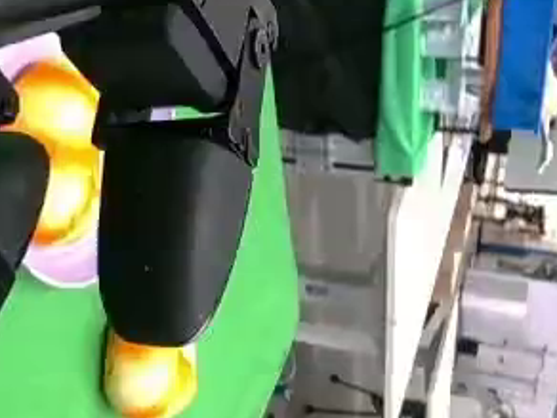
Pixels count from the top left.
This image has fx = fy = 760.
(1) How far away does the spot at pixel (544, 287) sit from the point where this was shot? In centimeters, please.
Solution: 559.9 cm
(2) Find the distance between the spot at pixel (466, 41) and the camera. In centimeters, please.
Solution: 112.0 cm
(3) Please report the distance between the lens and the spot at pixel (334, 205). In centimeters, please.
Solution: 154.2 cm
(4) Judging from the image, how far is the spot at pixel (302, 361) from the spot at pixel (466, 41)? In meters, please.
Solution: 2.602 m
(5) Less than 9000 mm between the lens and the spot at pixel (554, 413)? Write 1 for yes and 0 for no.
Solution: 1
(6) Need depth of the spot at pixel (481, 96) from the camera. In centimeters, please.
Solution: 121.8 cm
